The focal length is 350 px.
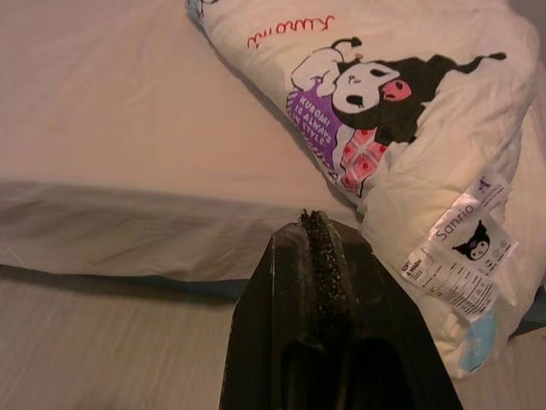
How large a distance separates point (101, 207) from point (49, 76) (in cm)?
38.7

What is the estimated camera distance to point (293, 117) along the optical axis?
502mm

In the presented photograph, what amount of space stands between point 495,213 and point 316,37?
36.1cm

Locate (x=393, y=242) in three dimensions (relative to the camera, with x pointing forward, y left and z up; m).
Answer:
(0.367, -0.126, -0.042)

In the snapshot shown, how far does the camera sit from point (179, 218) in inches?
22.02

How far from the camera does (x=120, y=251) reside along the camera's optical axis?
65.7 cm

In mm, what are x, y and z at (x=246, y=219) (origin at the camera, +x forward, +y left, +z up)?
(528, 42, -27)

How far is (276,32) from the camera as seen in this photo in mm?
564

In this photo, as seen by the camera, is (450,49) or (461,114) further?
(450,49)

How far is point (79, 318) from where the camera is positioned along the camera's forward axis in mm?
859

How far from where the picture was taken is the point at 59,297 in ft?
2.912

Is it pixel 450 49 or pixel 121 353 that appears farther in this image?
pixel 121 353

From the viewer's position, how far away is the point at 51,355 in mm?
820

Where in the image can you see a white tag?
(461,252)

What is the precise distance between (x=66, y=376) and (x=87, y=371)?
0.160ft

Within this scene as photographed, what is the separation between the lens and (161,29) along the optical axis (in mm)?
788

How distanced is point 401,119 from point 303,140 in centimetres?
18.2

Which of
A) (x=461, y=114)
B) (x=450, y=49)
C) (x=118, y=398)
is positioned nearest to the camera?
(x=461, y=114)
